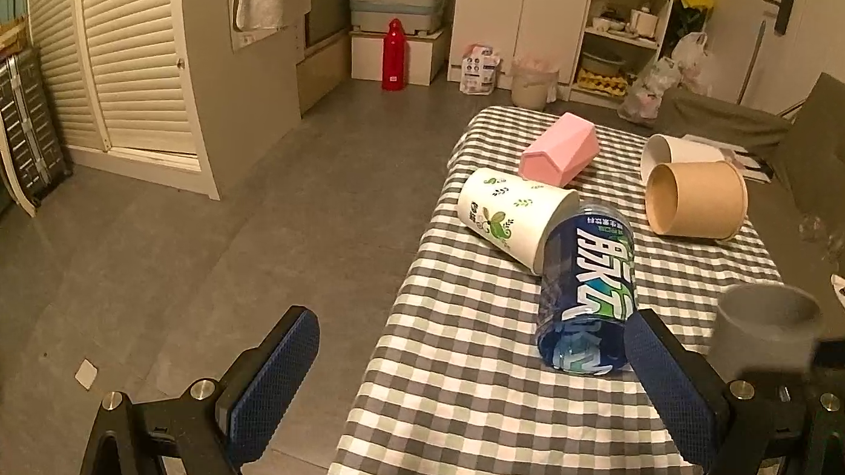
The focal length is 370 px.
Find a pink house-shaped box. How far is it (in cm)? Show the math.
Pixel: (566, 147)
Opposite edges: (541, 134), (578, 173)
Size in pixels = sqrt((578 - 541)^2 + (173 - 134)^2) = 54 px
Real size ≈ 5.5 cm
Depth = focal length * real size / size in pixels = 370 * 5.5 / 54 = 37.7 cm
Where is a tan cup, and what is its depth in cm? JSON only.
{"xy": [690, 198], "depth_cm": 30.7}
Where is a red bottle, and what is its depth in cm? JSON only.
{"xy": [394, 43], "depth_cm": 175.5}
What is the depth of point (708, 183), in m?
0.309
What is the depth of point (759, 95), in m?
1.295
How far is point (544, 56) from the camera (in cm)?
191.7
